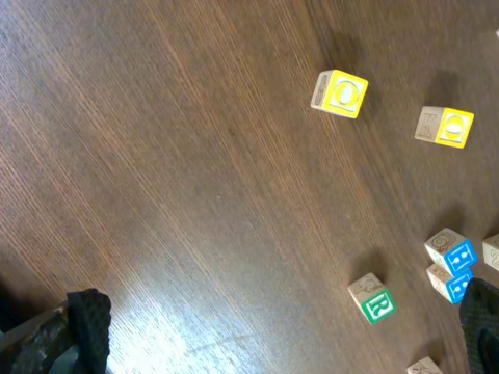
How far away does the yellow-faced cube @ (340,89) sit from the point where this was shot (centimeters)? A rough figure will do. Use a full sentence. The estimated depth of the yellow-faced cube @ (340,89) from the camera is 26 cm.
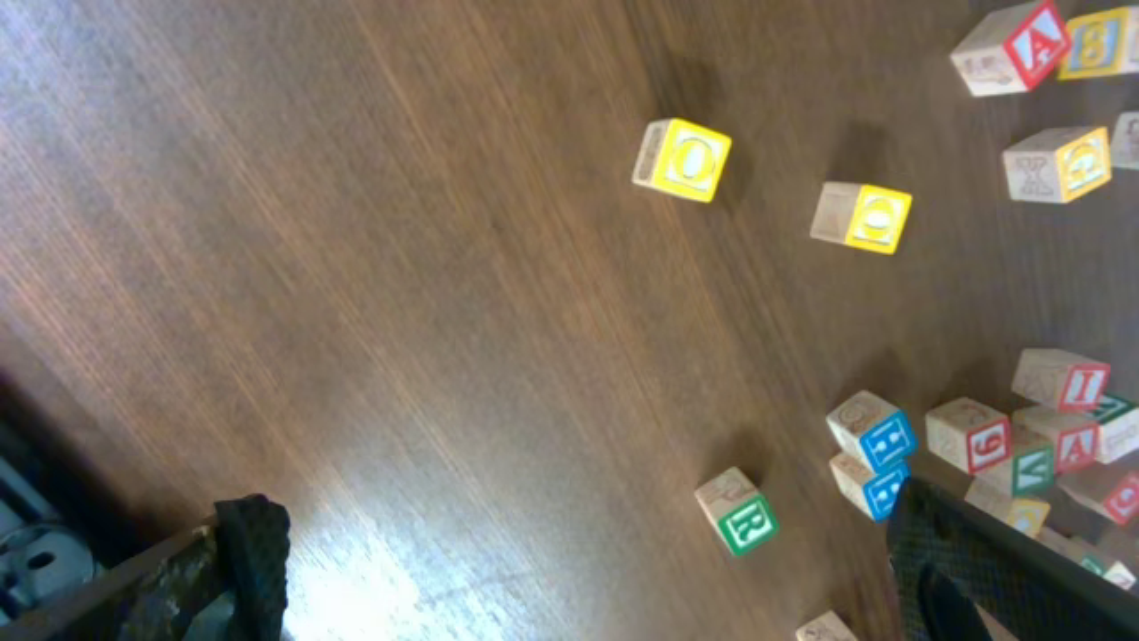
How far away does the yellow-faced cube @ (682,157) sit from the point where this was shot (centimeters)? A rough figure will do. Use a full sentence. The estimated depth of the yellow-faced cube @ (682,157) from the camera is 26 cm.
